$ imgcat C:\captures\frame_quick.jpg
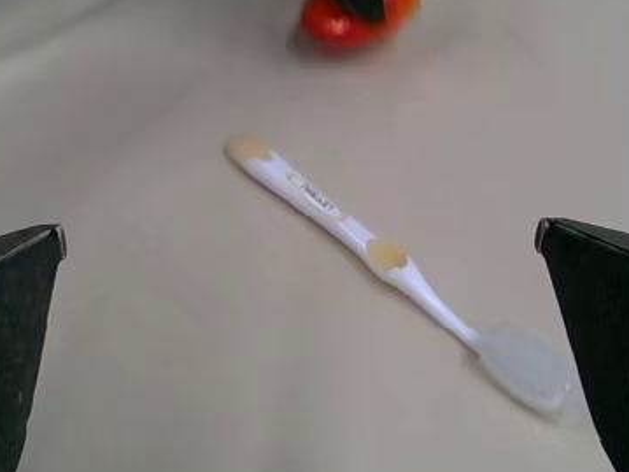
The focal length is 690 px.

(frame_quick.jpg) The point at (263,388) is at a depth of 9.5 inches.
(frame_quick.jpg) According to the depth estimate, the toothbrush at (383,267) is 10.8 inches from the camera.
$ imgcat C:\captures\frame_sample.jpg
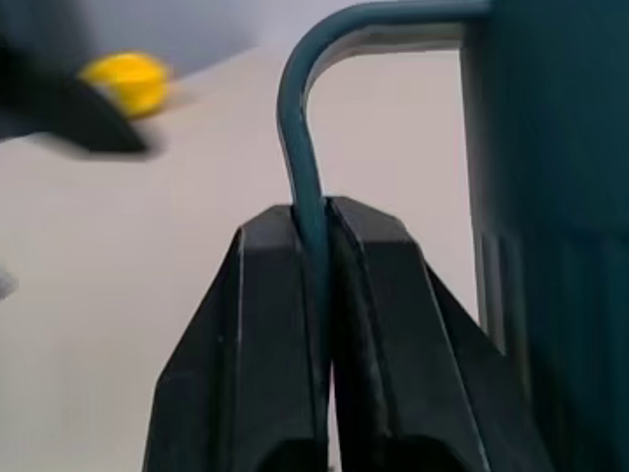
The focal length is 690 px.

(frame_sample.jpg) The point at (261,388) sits 2.4 inches from the camera.
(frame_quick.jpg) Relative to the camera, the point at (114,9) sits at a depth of 15.6 inches.
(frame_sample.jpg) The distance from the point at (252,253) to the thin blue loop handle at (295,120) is 0.8 inches.
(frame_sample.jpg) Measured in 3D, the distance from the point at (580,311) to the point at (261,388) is 1.7 inches.
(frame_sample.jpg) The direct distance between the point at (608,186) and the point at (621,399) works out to 1.0 inches.
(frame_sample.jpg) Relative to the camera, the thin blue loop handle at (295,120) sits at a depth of 3.4 inches.
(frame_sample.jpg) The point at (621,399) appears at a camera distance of 3.3 inches.
